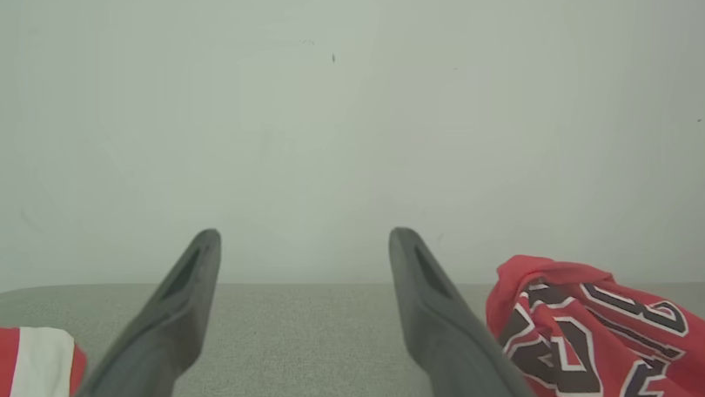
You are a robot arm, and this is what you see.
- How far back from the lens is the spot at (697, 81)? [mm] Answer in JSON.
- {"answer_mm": 680}
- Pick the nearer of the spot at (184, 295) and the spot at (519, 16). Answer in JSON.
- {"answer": "spot at (184, 295)"}
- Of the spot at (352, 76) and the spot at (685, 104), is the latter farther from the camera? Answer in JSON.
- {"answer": true}
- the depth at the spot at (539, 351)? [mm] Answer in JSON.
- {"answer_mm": 225}
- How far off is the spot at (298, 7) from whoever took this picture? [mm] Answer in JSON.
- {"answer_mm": 531}
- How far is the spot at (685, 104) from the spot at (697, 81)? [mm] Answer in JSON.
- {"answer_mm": 36}
